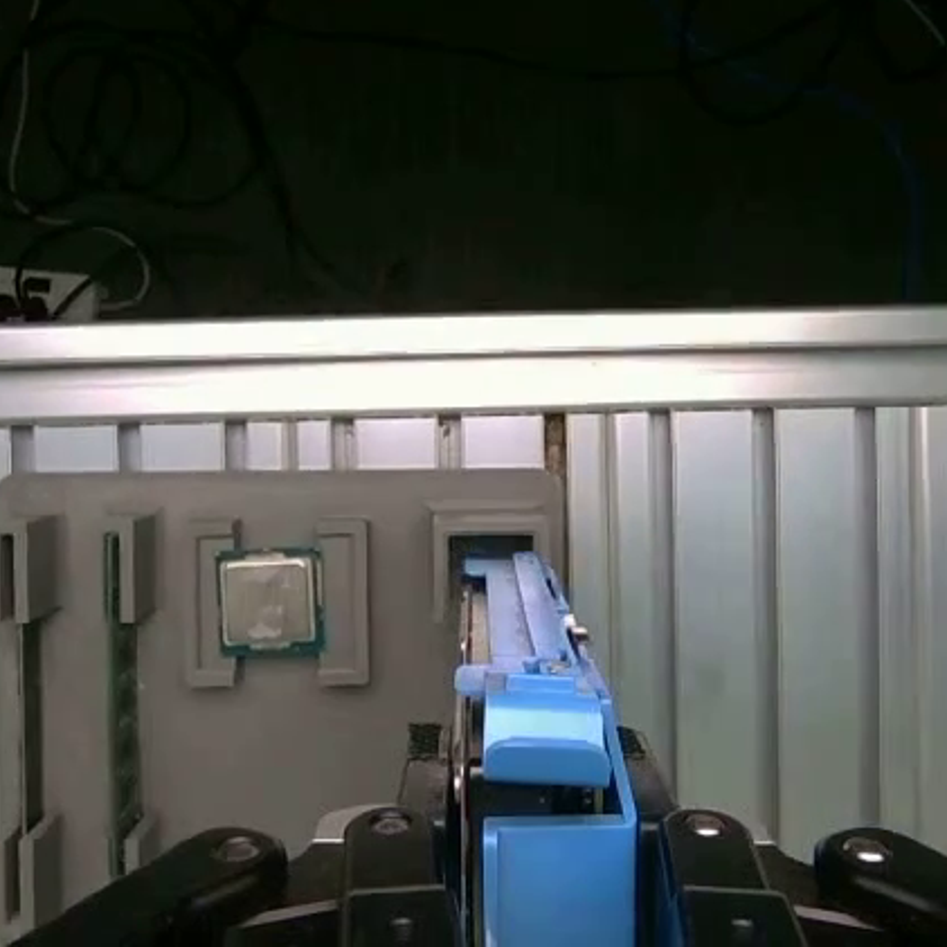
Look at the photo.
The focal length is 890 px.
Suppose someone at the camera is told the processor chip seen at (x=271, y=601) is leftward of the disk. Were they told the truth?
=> Yes
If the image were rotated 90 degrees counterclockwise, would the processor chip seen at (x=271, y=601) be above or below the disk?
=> Below
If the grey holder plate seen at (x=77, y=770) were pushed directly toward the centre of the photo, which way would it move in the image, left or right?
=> Right
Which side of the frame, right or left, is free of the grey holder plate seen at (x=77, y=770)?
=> Right
